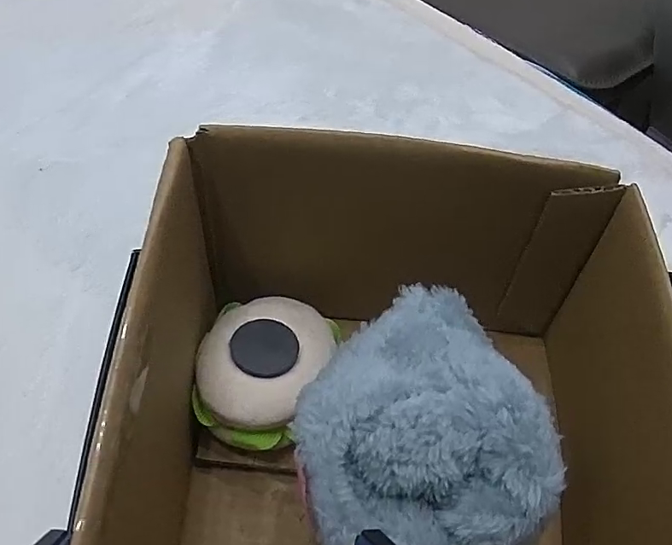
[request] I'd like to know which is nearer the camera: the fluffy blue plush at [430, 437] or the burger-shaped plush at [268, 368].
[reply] the fluffy blue plush
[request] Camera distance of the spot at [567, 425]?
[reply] roughly 22.4 centimeters
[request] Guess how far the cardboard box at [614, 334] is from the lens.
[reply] roughly 19.7 centimeters
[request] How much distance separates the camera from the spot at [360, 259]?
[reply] roughly 23.6 centimeters
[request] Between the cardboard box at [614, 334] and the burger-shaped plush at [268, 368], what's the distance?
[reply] roughly 11.7 centimeters
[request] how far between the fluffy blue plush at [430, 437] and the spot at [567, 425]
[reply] roughly 8.9 centimeters
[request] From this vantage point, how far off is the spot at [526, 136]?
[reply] roughly 36.3 centimeters
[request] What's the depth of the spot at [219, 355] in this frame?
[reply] roughly 21.4 centimeters
